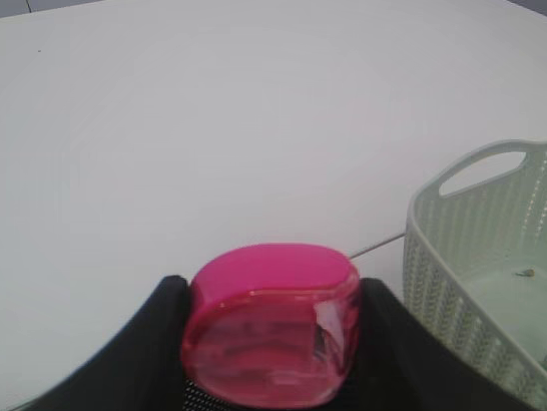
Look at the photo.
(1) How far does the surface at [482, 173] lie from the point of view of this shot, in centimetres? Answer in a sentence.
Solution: The surface at [482, 173] is at a depth of 42.6cm.
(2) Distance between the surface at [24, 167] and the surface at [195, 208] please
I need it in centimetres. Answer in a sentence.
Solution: As the crow flies, the surface at [24, 167] to the surface at [195, 208] is 16.3cm.
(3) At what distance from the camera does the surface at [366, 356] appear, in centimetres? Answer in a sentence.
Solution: The surface at [366, 356] has a depth from the camera of 10.3cm.
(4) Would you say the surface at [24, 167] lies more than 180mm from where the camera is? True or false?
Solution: True
